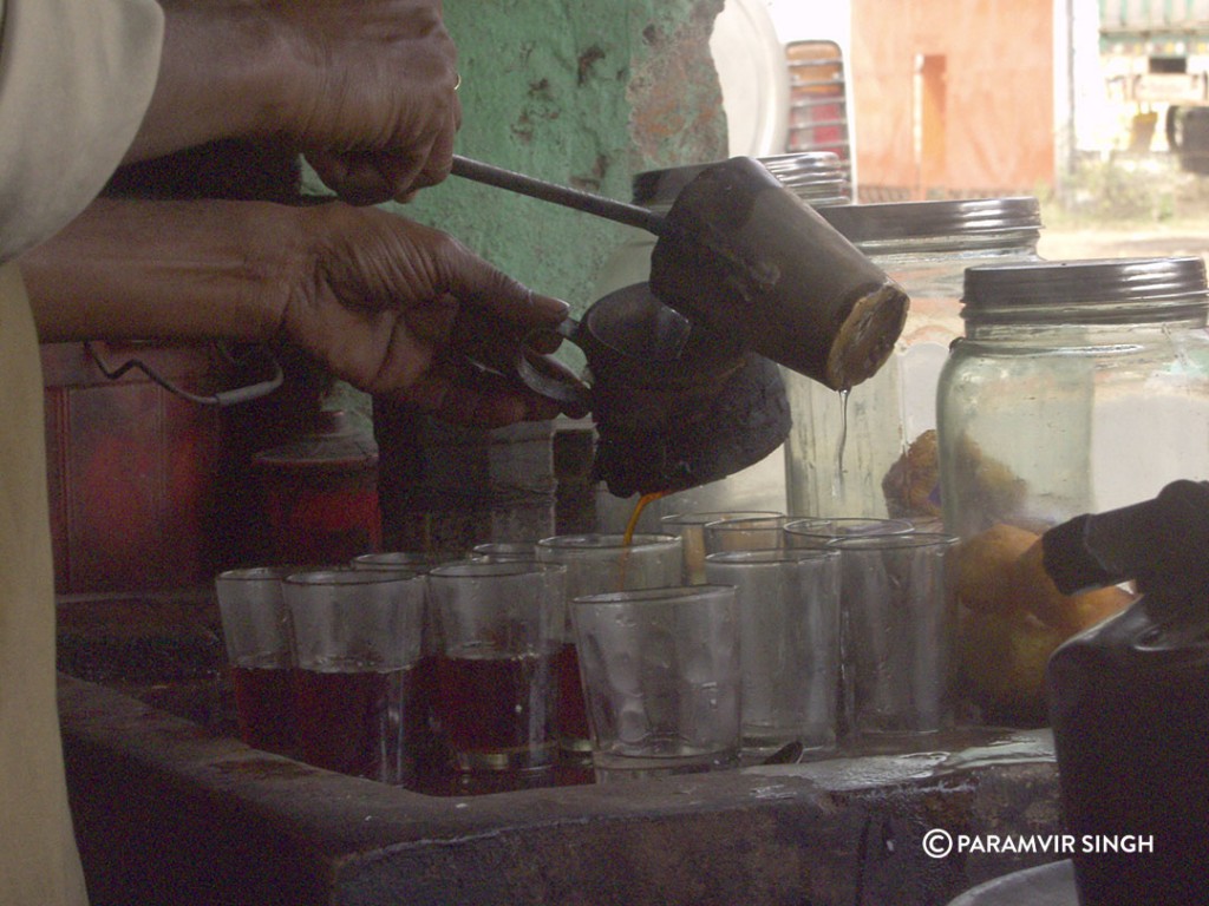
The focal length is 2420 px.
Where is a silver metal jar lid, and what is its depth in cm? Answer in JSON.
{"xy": [936, 217], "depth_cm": 134.7}
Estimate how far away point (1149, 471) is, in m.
1.25
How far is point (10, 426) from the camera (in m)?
0.99
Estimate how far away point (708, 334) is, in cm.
122.1
